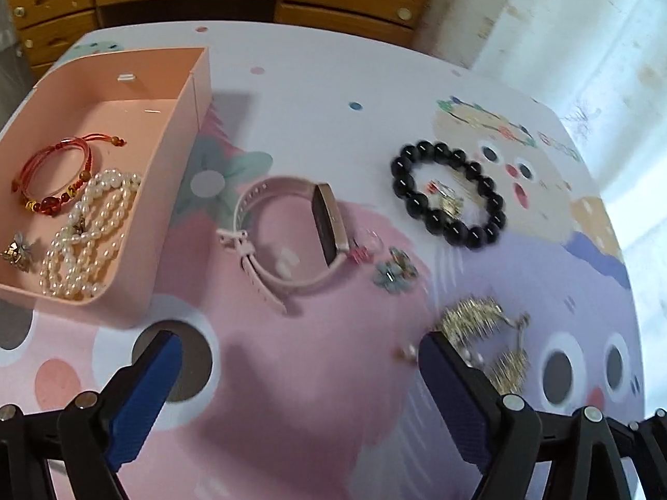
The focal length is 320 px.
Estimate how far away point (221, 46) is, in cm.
26.1
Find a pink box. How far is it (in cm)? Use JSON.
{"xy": [147, 97], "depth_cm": 20.9}
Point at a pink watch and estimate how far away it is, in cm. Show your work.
Pixel: (325, 209)
Endpoints: (243, 269), (333, 196)
Span in pixels = √((333 − 243)² + (269 − 196)²) = 116 px
Physical span ≈ 5.9 cm
Depth = focal length × physical span ÷ span in pixels = 320 × 5.9 ÷ 116 = 16.3 cm
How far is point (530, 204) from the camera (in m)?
0.221
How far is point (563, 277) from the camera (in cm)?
19.2
